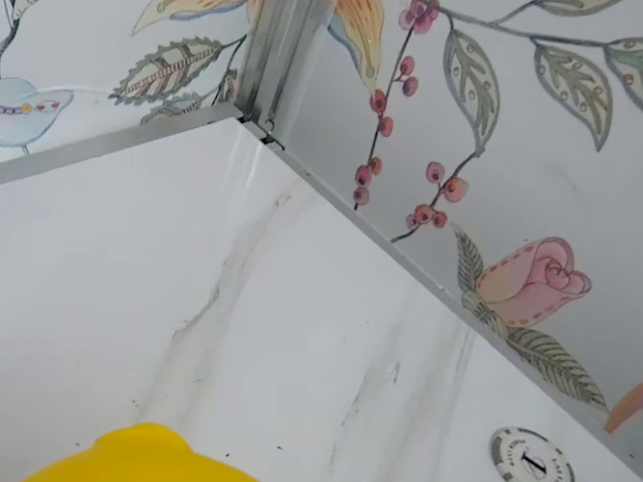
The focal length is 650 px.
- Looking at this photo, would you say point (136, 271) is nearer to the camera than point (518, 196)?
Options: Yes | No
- Yes
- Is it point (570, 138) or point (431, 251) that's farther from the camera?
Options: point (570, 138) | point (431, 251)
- point (431, 251)
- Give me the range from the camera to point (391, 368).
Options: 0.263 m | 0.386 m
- 0.386 m
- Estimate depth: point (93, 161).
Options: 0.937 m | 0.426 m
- 0.426 m
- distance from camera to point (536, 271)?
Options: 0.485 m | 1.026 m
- 0.485 m
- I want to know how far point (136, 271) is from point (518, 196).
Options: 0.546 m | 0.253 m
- 0.253 m
